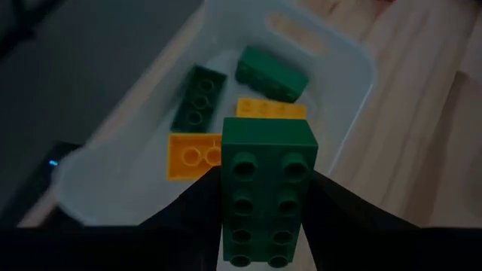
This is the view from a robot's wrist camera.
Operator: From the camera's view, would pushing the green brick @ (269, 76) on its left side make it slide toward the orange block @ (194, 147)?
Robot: no
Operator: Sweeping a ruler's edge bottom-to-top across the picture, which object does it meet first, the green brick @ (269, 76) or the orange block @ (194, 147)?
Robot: the orange block
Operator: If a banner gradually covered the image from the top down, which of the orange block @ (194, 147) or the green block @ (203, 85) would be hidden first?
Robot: the green block
